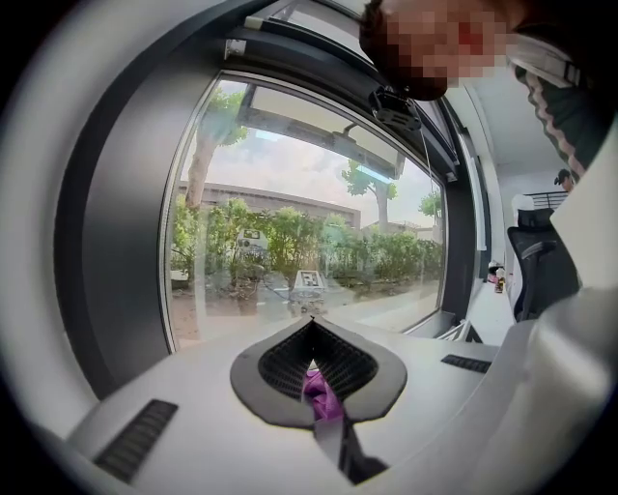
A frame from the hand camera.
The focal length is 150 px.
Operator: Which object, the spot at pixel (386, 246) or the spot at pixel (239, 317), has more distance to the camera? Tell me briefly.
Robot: The spot at pixel (386, 246), I'd say.
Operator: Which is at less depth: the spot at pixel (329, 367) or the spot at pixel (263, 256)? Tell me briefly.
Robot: Should be the spot at pixel (329, 367).
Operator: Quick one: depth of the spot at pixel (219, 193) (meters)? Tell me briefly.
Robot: 0.197m from the camera.
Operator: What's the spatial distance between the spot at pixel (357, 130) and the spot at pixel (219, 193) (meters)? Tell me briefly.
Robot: ~0.342m
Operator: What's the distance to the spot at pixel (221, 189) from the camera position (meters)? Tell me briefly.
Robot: 0.197m.
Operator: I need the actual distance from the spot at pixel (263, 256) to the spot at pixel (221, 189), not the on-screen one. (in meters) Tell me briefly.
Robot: 0.125m or so.
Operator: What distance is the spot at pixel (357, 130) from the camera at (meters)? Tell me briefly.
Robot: Approximately 0.292m.
